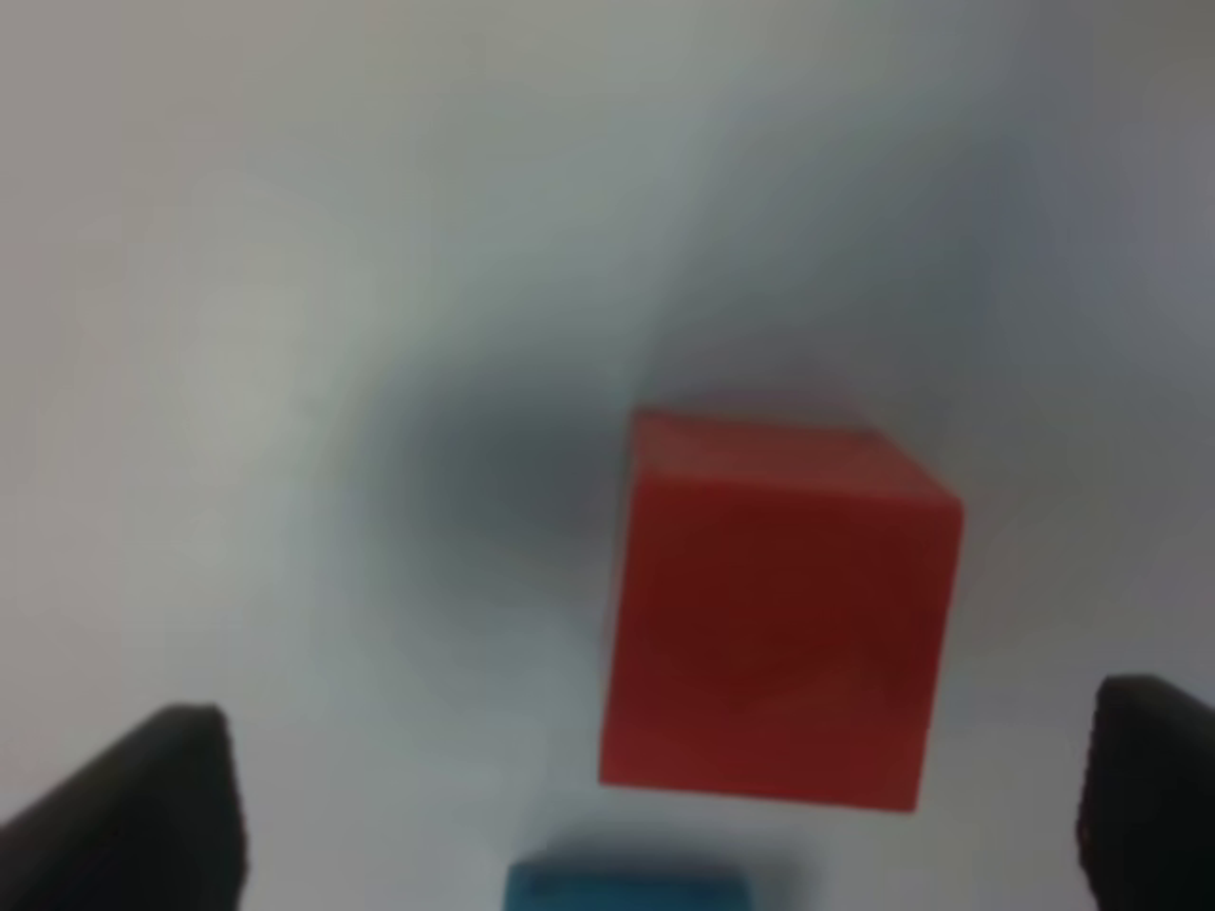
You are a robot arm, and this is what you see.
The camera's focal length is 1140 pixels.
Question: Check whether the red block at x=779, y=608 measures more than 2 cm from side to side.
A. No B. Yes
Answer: B

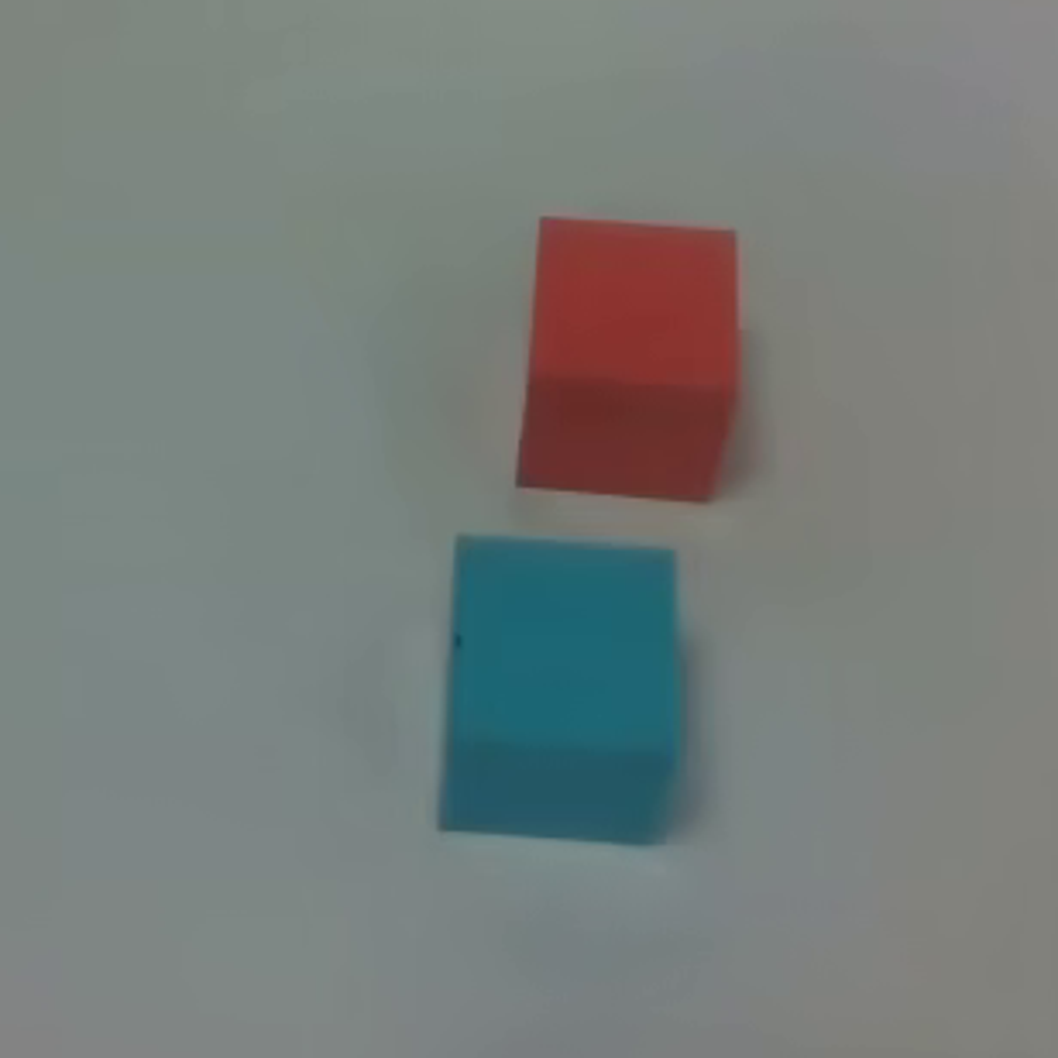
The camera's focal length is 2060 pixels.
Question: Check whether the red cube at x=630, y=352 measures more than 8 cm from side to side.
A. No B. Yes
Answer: A

